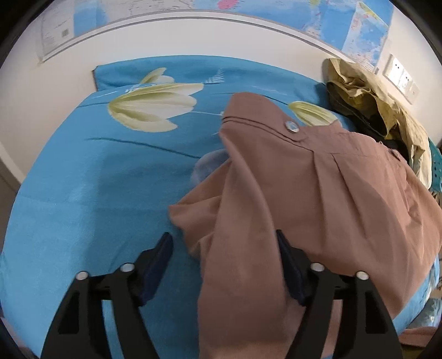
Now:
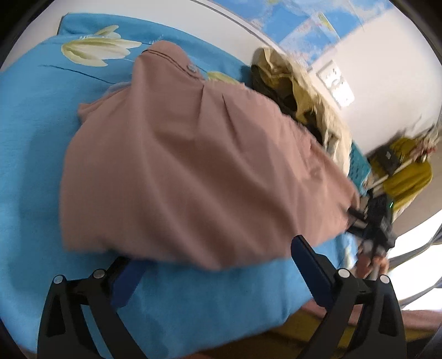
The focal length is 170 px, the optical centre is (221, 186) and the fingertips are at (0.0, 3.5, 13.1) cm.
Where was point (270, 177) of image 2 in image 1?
[389, 260]
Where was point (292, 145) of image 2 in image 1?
[394, 188]
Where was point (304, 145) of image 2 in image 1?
[401, 179]
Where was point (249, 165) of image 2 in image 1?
[373, 255]
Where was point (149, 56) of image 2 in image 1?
[238, 129]
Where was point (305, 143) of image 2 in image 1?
[402, 176]
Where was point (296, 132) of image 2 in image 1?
[393, 165]
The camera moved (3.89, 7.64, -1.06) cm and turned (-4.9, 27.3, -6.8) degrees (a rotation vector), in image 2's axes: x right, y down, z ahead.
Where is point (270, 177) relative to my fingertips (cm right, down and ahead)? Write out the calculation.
Same point in image 1: (389, 260)
Lens distortion: too large to triangulate
Depth ≈ 14.5 cm
Right of the camera = (x - centre x) × depth / focal length = (270 - 221) × 14.5 / 170 = 4.2 cm
Down from the camera = (y - centre y) × depth / focal length = (177 - 186) × 14.5 / 170 = -0.8 cm
Offset = (right, down, depth) - fingertips = (4.2, -0.8, 14.5) - (0.0, 3.5, 13.1) = (4.2, -4.3, 1.4) cm
Would the fingertips close on that exact spot? no
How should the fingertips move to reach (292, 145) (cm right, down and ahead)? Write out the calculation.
Same point in image 1: (394, 188)
Lens distortion: too large to triangulate
Depth ≈ 25.0 cm
Right of the camera ≈ 11.4 cm
Down from the camera ≈ -6.6 cm
Offset = (right, down, depth) - fingertips = (11.4, -6.6, 25.0) - (0.0, 3.5, 13.1) = (11.4, -10.1, 11.9) cm
Would the fingertips close on that exact spot? no
